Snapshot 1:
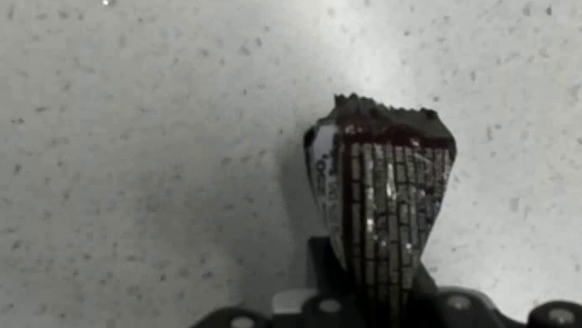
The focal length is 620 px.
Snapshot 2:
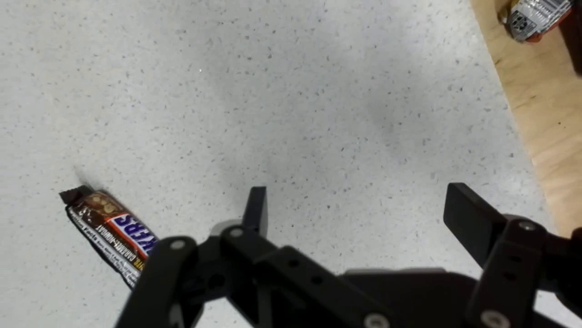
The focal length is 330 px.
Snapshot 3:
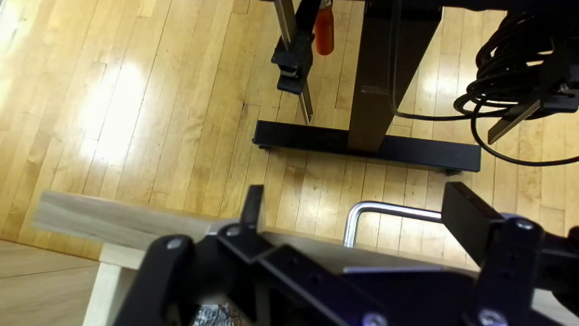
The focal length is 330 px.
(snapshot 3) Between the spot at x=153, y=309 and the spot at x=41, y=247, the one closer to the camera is the spot at x=153, y=309.
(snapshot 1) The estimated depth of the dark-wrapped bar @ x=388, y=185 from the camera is 14 cm.
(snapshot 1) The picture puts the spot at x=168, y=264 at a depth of 18 cm.
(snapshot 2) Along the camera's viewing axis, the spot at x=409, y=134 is 21 cm out.
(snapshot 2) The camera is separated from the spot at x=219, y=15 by 23 cm.
